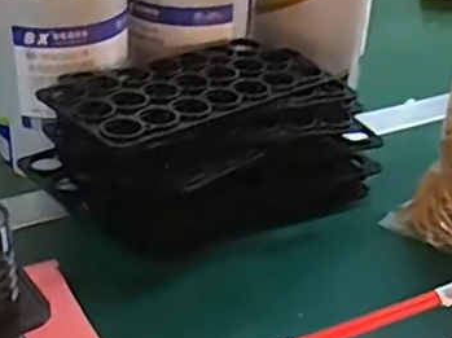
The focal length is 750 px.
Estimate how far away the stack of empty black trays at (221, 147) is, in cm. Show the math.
Edges: (27, 175), (358, 104)
Physical span ≈ 24.4 cm
Span in the image = sqrt((358 - 27)^2 + (175 - 104)^2) = 339 px
Distance = focal length * physical span / span in the image = 750 * 24.4 / 339 = 54.0 cm
